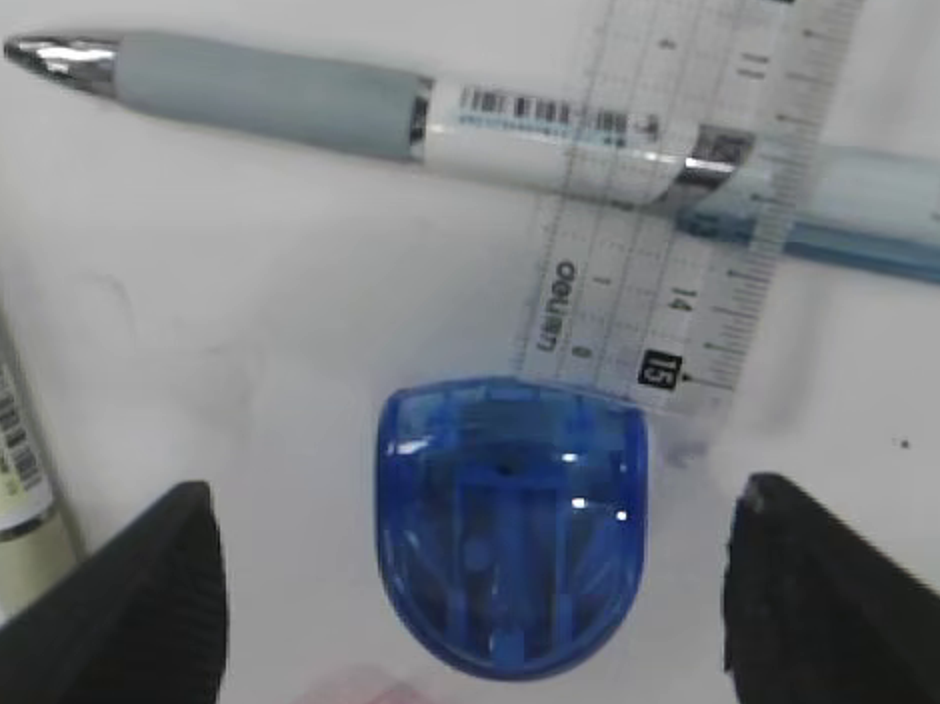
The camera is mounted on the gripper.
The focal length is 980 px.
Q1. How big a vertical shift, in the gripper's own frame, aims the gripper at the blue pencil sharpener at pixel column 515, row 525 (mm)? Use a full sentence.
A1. In end-effector coordinates, the vertical delta from the gripper's pointing axis to the blue pencil sharpener at pixel column 515, row 525 is 9 mm down.

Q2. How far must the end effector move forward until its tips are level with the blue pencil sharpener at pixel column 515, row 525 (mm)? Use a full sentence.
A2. The approach depth from the fingertips to the blue pencil sharpener at pixel column 515, row 525 is about 8 mm.

